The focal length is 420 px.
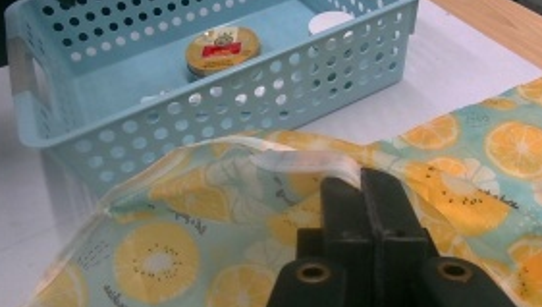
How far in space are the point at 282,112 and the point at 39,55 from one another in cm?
21.1

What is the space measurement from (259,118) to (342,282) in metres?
0.259

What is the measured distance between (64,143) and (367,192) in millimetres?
216

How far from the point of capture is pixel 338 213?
0.089 m

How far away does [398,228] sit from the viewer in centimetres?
7.9

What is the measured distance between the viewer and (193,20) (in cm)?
46.4

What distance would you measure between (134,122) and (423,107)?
22.5 cm

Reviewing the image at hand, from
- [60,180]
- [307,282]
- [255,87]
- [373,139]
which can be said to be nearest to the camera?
[307,282]

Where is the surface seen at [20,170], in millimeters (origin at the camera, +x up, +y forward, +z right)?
(-15, 372, -206)

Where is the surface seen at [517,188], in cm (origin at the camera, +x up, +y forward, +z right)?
(-2.4, 27.0, 17.0)

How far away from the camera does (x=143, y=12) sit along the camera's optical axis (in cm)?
44.1

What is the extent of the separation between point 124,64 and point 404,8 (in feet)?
0.935

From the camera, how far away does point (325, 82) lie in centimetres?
32.5

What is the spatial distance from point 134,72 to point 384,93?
249 mm

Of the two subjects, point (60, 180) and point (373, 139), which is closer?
point (373, 139)

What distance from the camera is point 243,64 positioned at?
284mm

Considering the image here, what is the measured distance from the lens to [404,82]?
1.209ft

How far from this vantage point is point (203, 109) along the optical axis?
0.956ft

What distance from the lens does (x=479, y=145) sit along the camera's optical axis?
29.7 centimetres

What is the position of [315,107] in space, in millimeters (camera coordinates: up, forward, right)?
(37, 340, 37)

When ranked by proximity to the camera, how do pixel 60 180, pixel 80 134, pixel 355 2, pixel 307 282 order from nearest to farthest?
pixel 307 282 < pixel 80 134 < pixel 60 180 < pixel 355 2

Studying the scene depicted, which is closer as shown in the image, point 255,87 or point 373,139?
point 255,87

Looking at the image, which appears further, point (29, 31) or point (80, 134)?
point (29, 31)
